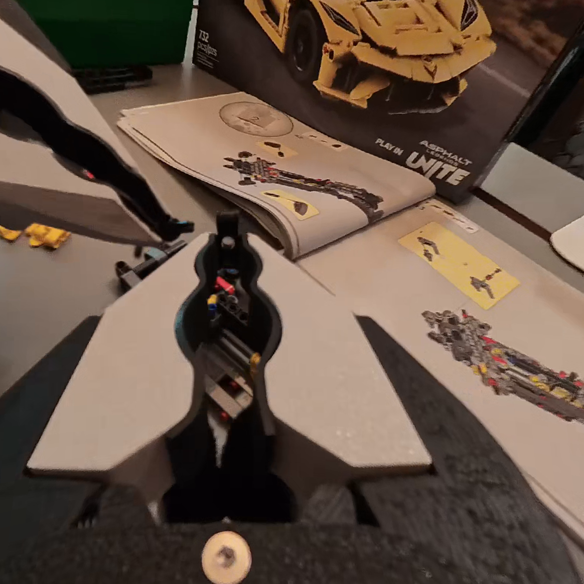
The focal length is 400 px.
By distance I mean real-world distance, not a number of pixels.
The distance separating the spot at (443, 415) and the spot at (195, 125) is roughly 408 millimeters.
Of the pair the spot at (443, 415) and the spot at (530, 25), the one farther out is the spot at (530, 25).
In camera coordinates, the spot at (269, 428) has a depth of 71 millimeters.
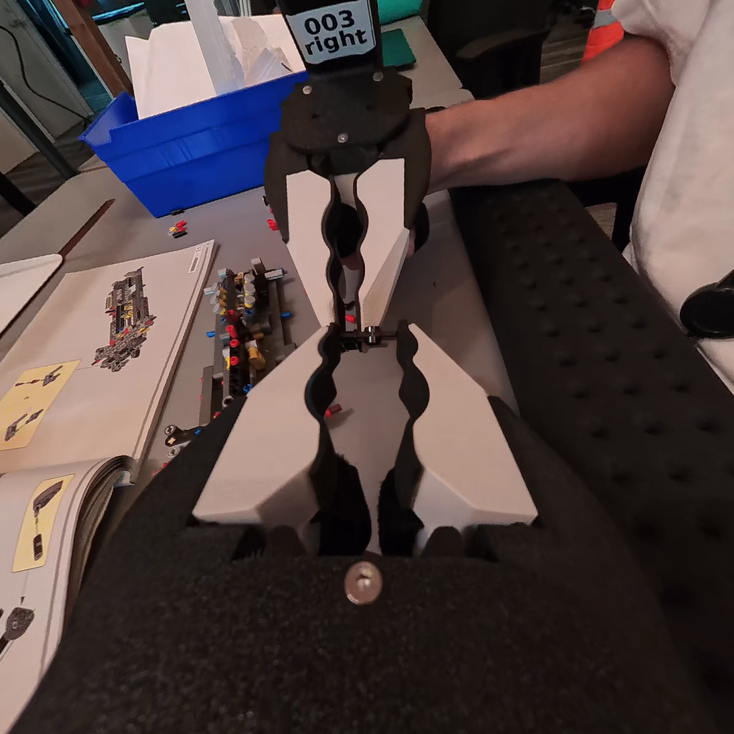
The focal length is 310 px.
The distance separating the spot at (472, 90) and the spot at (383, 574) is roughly 1141 millimeters.
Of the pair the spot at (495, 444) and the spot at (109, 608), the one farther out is the spot at (495, 444).
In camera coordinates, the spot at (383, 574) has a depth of 51 millimeters.
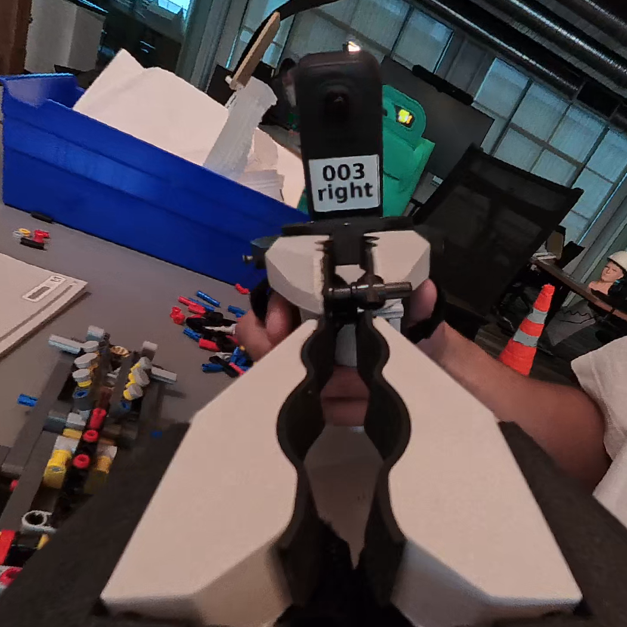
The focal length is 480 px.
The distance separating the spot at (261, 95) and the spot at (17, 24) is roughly 4399 millimeters.
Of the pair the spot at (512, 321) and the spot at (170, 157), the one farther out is the spot at (512, 321).
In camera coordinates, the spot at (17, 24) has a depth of 3896 millimeters.
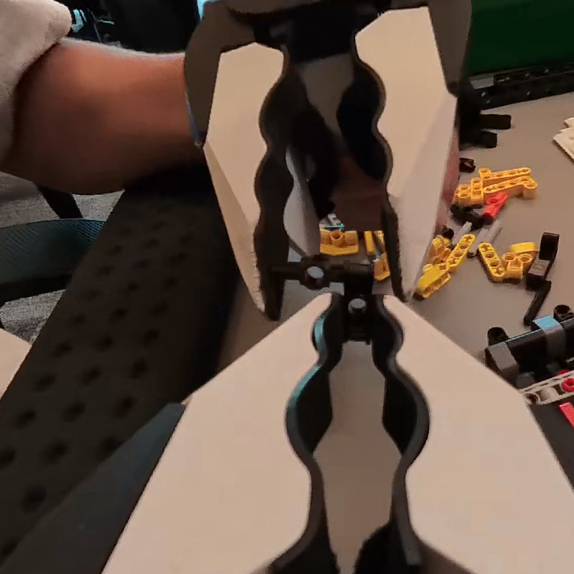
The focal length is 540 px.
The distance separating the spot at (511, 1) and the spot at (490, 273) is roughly 288 millimeters.
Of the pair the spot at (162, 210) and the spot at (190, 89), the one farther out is the spot at (162, 210).
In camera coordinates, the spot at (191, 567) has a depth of 67 millimeters.
